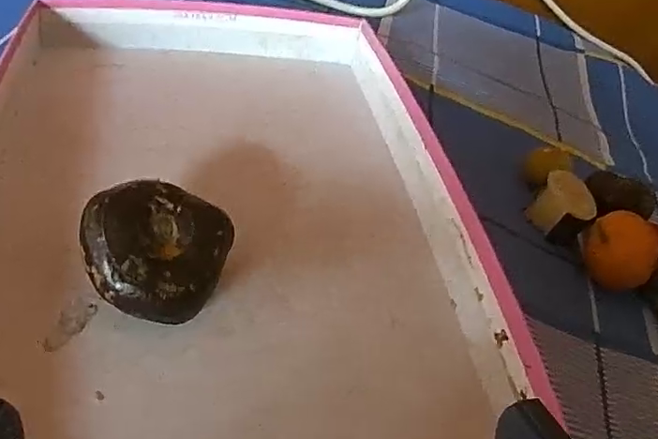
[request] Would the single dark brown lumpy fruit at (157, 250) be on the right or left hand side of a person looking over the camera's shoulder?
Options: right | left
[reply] left
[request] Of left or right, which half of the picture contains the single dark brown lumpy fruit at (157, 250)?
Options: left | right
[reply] left
